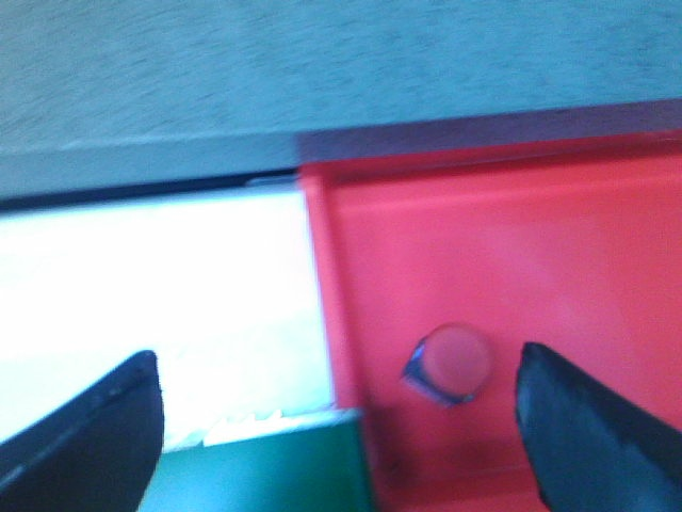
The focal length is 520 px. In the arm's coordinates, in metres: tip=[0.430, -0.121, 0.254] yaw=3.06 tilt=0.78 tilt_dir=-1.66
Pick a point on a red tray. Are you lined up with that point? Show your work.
Red tray: pixel (548, 242)
Going straight down, the gripper lands at: (347, 438)
Error right in the image ≈ 0.148 m
Error up in the image ≈ 0.136 m
Image right, in the arm's axes = (cos(yaw), sin(yaw)) = (cos(3.06), sin(3.06)) = (-0.997, 0.082)
Image up, in the arm's axes = (-sin(yaw), cos(yaw)) = (-0.082, -0.997)
Move = error right × image right + error up × image up = 0.148 × (-0.997, 0.082) + 0.136 × (-0.082, -0.997) = (-0.159, -0.123) m
Goal = tip + move = (0.430, -0.121) + (-0.159, -0.123) = (0.271, -0.244) m
Distance to move = √((-0.159)² + (-0.123)²) = 0.201 m
Lined up (within 0.02 m)? 0.201 ≥ 0.02, so no
